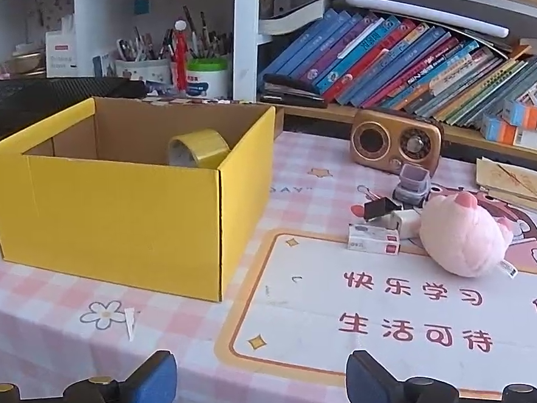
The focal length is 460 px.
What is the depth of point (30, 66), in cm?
102.7
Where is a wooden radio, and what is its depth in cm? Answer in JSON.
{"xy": [396, 142], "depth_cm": 62.2}
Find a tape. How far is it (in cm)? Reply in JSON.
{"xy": [199, 150], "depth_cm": 46.2}
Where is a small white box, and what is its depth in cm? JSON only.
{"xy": [374, 237], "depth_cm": 45.4}
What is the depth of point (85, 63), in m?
0.94
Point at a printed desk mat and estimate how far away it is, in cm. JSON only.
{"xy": [458, 322], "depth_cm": 36.4}
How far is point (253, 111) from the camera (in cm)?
49.1
